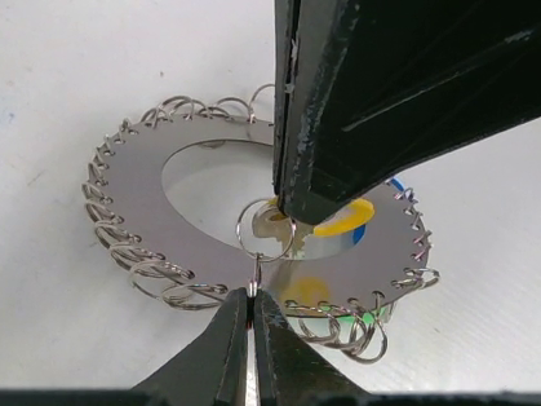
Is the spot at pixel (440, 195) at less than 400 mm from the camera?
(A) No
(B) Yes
B
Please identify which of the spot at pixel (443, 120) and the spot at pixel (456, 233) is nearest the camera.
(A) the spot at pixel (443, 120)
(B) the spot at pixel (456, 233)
A
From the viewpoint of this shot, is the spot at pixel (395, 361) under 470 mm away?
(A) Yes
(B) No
A
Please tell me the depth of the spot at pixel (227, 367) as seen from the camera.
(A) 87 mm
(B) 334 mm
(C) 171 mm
A
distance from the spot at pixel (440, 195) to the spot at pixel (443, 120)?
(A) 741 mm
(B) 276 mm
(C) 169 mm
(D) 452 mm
C
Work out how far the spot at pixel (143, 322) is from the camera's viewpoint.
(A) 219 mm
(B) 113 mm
A
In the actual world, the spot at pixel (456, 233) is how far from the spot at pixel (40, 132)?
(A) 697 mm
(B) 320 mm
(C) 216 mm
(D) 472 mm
C
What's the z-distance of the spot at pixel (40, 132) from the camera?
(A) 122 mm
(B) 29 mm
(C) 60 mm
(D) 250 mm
D
